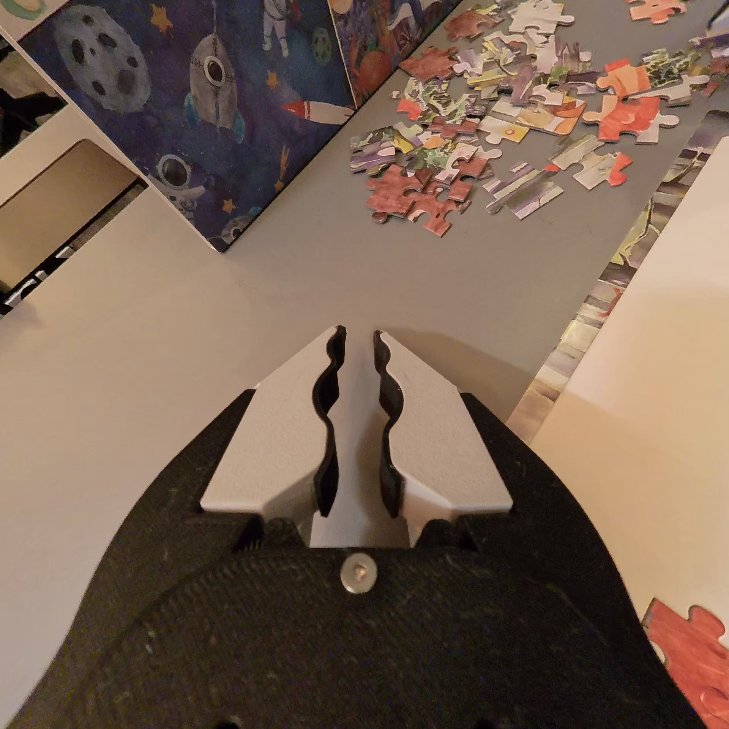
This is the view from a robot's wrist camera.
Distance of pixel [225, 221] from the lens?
7.8 inches

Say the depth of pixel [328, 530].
5.7 inches

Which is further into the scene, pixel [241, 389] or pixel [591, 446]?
Pixel [241, 389]

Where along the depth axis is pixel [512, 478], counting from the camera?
2.8 inches

